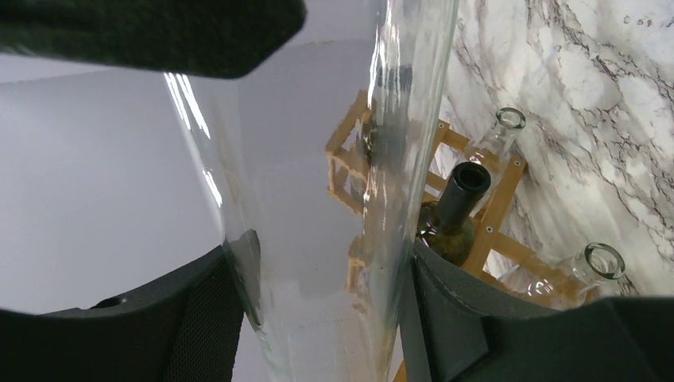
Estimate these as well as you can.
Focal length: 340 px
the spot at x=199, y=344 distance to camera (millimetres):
88
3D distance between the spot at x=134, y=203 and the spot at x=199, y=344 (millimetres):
712
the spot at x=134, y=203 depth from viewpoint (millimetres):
691
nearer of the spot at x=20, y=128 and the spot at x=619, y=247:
spot at x=619, y=247
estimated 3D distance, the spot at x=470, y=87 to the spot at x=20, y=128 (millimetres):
923
